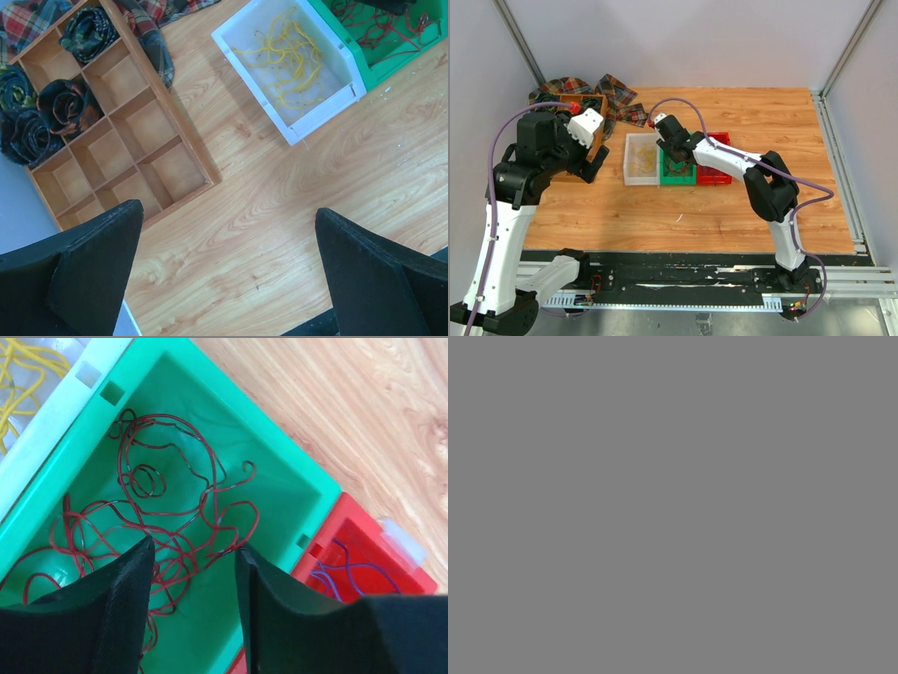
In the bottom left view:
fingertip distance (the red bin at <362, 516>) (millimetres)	93
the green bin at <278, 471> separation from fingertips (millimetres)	57
